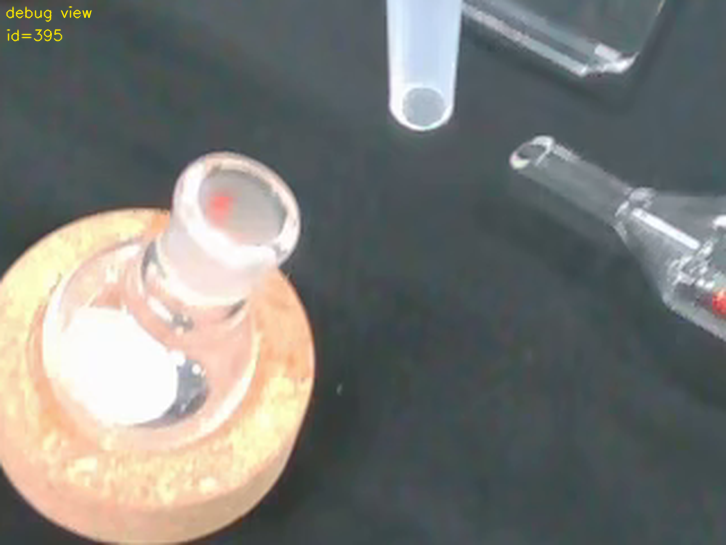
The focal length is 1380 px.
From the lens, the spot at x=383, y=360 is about 375 millimetres away.
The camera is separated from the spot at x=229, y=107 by 406 millimetres.
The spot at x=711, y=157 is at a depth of 432 millimetres.
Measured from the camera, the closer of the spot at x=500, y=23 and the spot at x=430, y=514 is the spot at x=430, y=514.
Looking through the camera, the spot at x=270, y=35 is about 422 millimetres away.
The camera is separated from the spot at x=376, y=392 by 370 millimetres.
